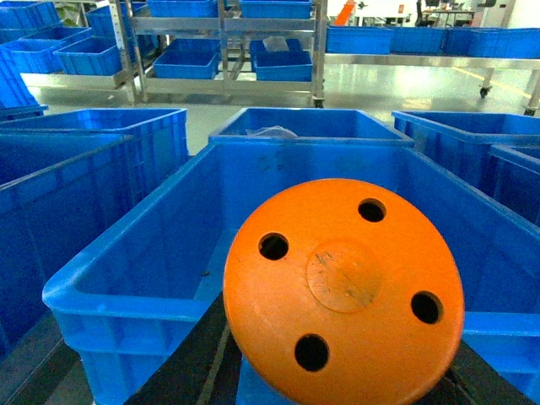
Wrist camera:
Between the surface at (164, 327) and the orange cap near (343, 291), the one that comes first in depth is the orange cap near (343, 291).
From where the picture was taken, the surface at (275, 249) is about 0.069 m away.
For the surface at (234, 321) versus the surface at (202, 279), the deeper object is the surface at (202, 279).
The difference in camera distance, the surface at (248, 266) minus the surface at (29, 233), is -0.284 m.
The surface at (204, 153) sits 0.473 m from the camera.
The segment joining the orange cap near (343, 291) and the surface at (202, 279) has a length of 0.411 m.
